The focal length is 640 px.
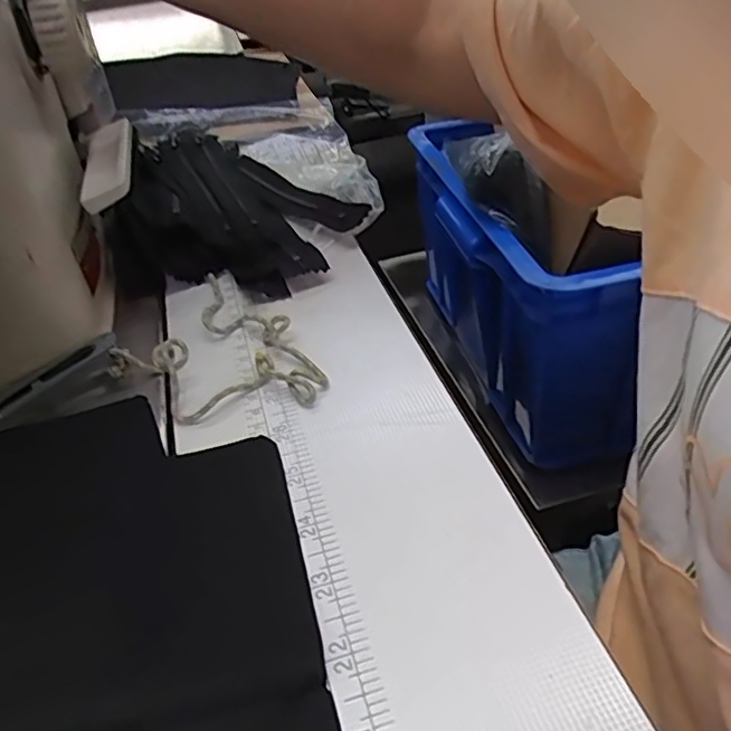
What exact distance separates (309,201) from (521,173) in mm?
177

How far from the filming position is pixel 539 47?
30.1 centimetres

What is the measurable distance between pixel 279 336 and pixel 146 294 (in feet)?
0.314

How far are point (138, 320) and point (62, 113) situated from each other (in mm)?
132

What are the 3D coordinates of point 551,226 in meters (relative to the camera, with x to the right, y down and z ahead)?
(0.146, -0.109, 0.502)

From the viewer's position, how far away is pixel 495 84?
33.2 centimetres

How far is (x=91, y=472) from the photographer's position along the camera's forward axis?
274mm

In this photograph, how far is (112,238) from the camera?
1.282 feet

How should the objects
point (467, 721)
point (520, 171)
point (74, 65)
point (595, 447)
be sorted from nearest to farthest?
1. point (467, 721)
2. point (74, 65)
3. point (520, 171)
4. point (595, 447)

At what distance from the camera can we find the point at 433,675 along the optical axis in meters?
0.186

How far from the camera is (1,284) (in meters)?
0.282

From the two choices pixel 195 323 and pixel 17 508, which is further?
pixel 195 323

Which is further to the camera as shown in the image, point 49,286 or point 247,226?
point 247,226

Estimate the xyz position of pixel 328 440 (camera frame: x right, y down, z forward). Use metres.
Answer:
(-0.016, 0.031, 0.266)

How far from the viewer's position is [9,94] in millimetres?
358

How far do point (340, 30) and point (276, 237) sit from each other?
1125 mm

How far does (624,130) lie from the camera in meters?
0.289

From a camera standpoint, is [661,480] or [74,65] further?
[74,65]

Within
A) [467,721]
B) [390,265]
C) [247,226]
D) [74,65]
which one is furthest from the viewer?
[390,265]

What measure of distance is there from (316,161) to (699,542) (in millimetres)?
373

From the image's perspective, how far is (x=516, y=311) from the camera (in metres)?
0.509

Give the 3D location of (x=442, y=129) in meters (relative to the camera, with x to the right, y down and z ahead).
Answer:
(0.085, -0.263, 0.709)

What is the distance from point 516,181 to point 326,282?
0.709 ft
